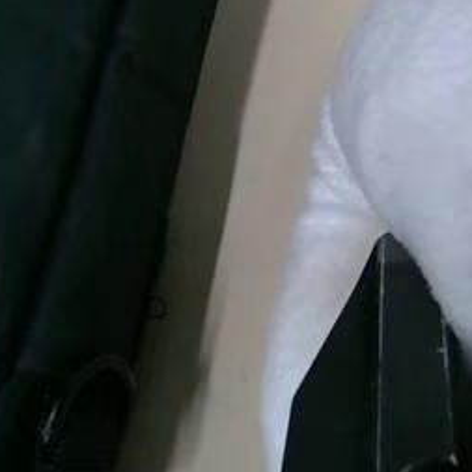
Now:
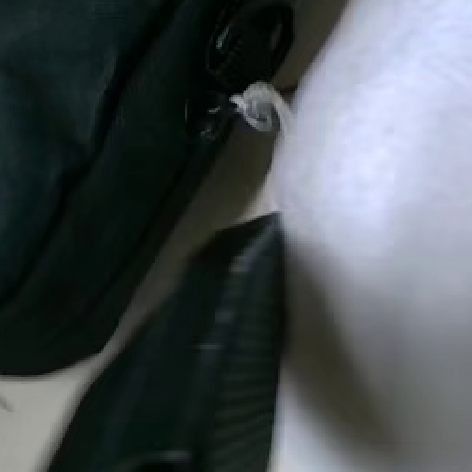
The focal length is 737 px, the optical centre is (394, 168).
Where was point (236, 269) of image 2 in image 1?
on the gripper
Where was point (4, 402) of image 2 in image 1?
out of view
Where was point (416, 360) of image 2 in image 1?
out of view
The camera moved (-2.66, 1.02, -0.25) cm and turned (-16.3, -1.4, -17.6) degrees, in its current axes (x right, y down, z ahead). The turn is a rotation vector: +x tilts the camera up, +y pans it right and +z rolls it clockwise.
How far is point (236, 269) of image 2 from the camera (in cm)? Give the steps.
Match in image 1: it moves with the camera, so can't triangulate
Estimated depth ≈ 8.1 cm
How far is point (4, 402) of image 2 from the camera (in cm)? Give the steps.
Match in image 1: out of view, so can't triangulate
Estimated depth ≈ 16.9 cm
